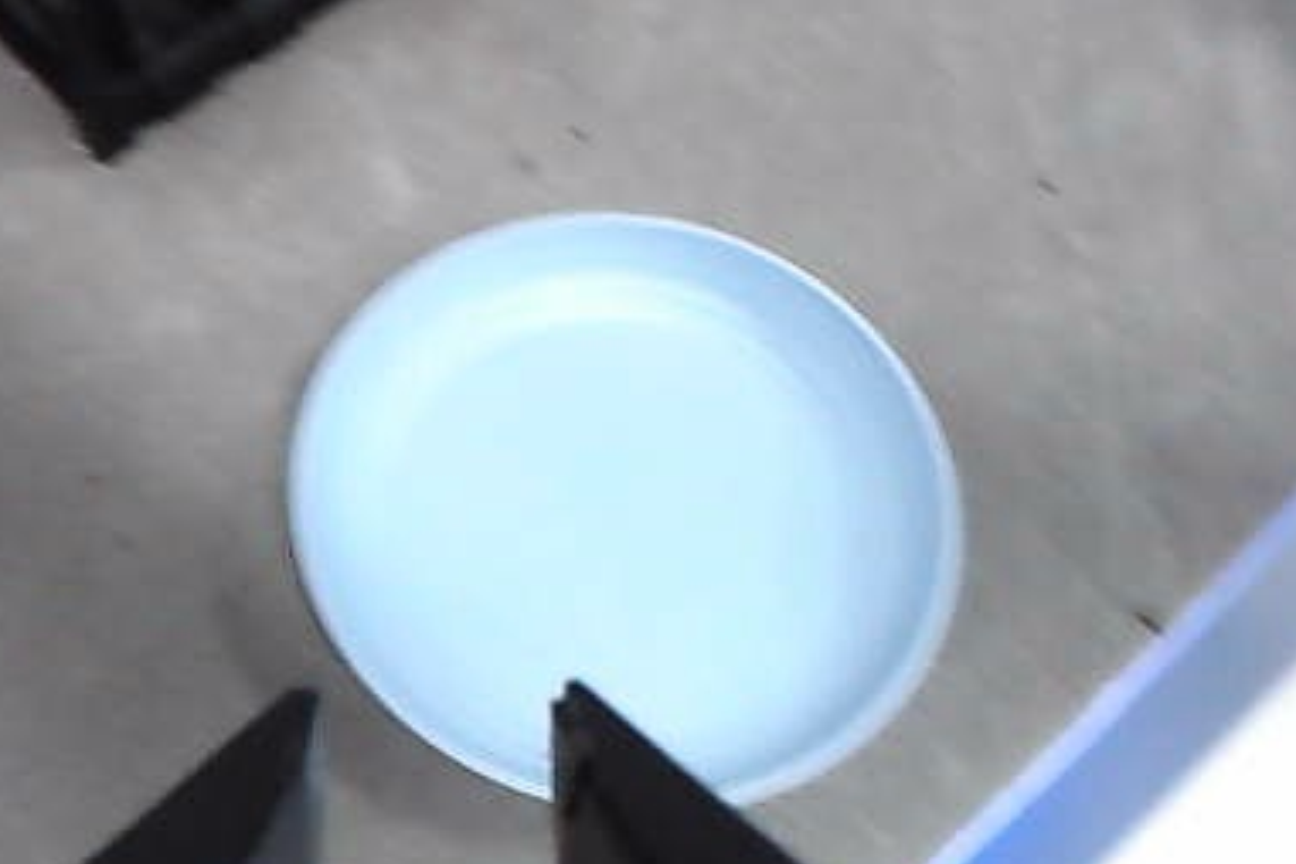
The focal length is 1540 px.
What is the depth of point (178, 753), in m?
0.453
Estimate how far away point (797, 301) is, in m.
0.501
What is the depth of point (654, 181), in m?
0.548
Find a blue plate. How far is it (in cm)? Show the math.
Location: (603, 454)
Endpoints: (290, 499), (956, 511)
Span in pixels = √((956 − 290)² + (511 − 499)²) = 666 px
Physical span ≈ 20.1 cm
Distance = focal length × physical span ÷ span in pixels = 1540 × 20.1 ÷ 666 = 46.5 cm
